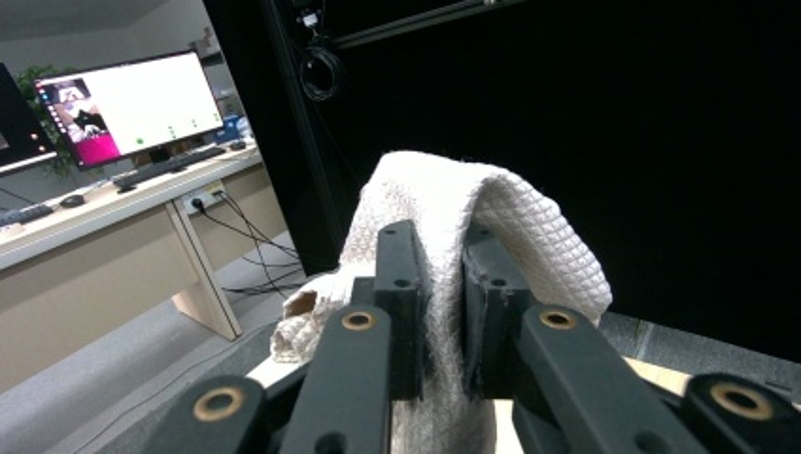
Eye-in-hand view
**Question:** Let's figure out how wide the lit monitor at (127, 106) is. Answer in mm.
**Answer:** 347 mm

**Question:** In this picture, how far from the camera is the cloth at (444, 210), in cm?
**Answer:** 9.7 cm

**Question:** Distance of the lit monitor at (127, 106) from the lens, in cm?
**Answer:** 169.5 cm

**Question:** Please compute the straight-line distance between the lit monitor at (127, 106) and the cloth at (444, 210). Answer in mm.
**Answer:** 2029 mm

